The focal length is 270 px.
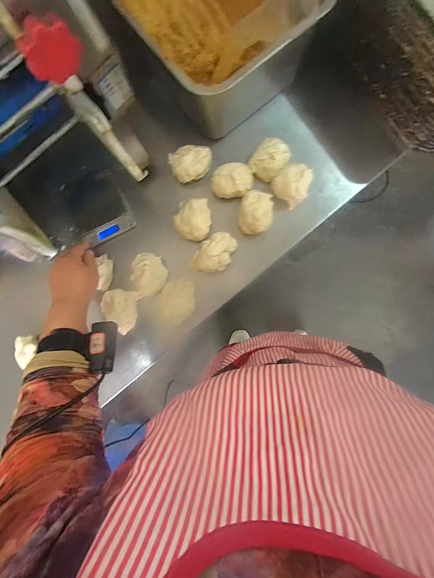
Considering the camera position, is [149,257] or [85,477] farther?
[149,257]

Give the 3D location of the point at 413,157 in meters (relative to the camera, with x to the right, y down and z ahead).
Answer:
(0.836, -0.567, 1.152)

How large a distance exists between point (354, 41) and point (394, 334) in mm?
1153

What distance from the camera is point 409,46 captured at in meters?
0.385

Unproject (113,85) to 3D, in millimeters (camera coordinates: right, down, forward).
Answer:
(-121, -237, 303)

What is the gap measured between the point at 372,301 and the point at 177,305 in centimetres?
110.9

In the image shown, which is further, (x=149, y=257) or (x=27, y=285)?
(x=27, y=285)

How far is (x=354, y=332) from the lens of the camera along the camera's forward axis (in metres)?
1.223

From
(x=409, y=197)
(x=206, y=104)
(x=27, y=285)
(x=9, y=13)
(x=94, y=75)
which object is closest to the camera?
(x=9, y=13)

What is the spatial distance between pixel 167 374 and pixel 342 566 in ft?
3.468

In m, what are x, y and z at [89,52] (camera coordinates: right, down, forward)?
(-0.126, -0.234, 0.255)

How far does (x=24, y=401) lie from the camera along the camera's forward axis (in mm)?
328

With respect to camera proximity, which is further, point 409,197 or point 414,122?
point 409,197

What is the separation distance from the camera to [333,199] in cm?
50.1

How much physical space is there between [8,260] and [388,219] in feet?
4.644

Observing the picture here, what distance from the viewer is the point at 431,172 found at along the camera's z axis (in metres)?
1.169

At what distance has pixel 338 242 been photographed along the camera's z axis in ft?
4.098

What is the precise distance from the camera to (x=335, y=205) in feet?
1.648

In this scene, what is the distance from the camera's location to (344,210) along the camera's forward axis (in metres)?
1.219

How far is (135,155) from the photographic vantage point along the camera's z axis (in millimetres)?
448

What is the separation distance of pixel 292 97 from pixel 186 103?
23.0 centimetres

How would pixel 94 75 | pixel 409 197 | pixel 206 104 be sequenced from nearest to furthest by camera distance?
pixel 94 75 < pixel 206 104 < pixel 409 197

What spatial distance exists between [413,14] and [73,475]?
0.664m
